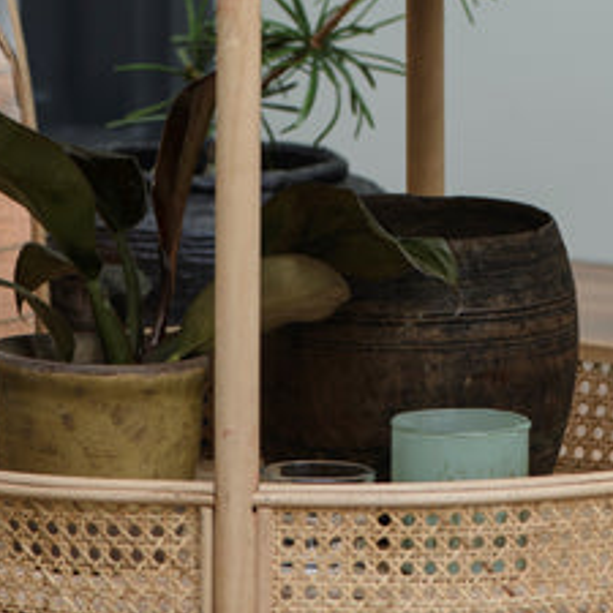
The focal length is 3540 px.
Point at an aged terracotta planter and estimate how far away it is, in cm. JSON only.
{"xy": [96, 415], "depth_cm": 209.7}
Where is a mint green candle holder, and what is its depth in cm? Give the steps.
Pixel: (459, 445)
Opposite edges: (393, 448), (527, 442)
Apparent span = √((527 - 393)² + (448 - 442)²) = 134 px
True span ≈ 8.1 cm
Distance from the camera = focal length × true span / apparent span = 3540 × 8.1 / 134 = 214.0 cm
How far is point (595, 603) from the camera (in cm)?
207.3
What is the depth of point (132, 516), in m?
2.04
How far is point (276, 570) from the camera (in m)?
2.03
